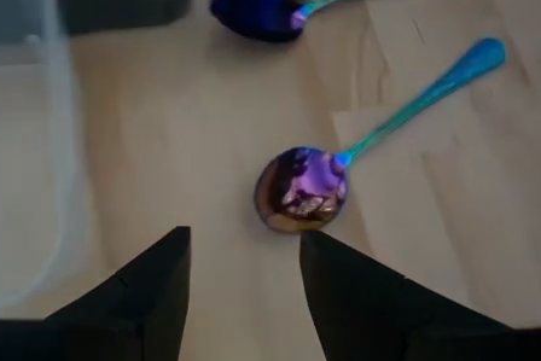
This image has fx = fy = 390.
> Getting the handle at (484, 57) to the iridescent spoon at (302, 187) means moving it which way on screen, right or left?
left
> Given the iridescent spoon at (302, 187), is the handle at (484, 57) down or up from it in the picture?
up
